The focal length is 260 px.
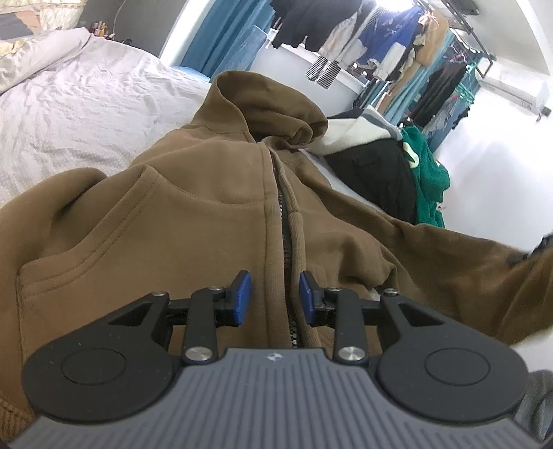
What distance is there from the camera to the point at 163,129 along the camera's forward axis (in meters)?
0.467

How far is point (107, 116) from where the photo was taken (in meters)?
0.393

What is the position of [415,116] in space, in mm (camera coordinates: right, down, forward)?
(1106, -809, 1789)

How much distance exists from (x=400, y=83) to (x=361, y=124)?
121.4cm

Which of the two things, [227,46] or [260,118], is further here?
[227,46]

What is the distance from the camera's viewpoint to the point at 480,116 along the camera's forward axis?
1798 mm

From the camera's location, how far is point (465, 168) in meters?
1.880

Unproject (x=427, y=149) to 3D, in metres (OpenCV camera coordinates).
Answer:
(0.500, -0.226, 0.757)

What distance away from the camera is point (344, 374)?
53mm

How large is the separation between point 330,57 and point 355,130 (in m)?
1.369

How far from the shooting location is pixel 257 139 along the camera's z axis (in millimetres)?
582

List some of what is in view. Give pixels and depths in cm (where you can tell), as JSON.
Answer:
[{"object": "pale bed sheet", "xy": [86, 104], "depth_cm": 38.1}, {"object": "zipper", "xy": [285, 226]}]

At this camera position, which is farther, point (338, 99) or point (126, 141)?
point (338, 99)

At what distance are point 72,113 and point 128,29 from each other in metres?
1.351

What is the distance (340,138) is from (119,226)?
0.674 meters

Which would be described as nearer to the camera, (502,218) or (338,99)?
(502,218)

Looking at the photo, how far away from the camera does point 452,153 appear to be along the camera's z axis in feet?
6.772

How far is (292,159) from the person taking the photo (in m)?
0.598
